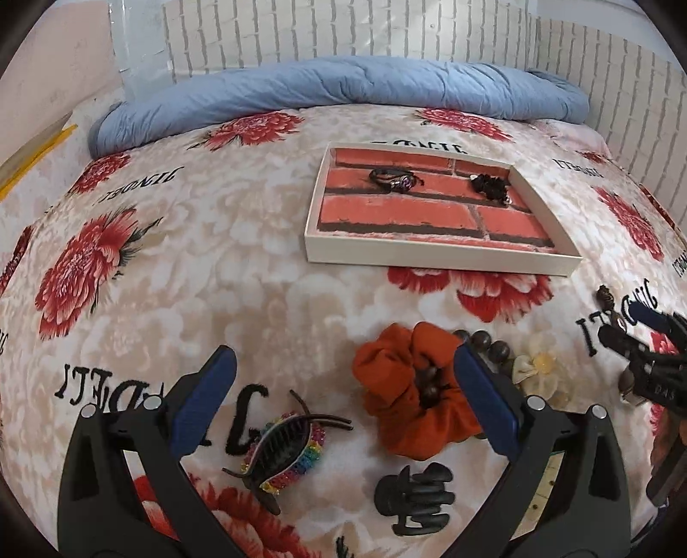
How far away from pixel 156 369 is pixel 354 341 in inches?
7.11

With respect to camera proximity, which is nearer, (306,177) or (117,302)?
(117,302)

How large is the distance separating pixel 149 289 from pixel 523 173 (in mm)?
644

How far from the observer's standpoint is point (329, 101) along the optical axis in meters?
0.677

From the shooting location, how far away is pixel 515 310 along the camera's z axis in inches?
8.81

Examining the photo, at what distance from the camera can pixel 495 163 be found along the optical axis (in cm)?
38.8

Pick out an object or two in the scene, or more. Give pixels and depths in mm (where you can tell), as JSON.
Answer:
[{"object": "black beaded bracelet", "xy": [490, 187]}, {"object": "brown bead bracelet", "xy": [494, 348]}, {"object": "shallow tray", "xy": [438, 256], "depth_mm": 242}, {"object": "orange scrunchie", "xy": [412, 386], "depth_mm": 152}, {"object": "rolled blue quilt", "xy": [344, 86], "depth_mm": 644}, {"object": "black cord bracelet", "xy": [393, 178]}]

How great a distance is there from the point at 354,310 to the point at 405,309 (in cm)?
4.5

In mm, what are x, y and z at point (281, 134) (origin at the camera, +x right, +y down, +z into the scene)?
(-140, -313, 529)

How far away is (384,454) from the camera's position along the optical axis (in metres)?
0.148

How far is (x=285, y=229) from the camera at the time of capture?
11.64 inches

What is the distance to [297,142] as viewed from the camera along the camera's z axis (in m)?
0.484

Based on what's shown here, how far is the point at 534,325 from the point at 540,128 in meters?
0.941

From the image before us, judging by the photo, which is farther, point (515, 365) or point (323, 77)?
point (323, 77)

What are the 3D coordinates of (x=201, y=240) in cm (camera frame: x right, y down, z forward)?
(-17.3, -4.0, 28.9)

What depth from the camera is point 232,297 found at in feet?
0.771

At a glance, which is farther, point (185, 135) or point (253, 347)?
point (185, 135)

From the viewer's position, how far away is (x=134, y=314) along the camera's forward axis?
217mm
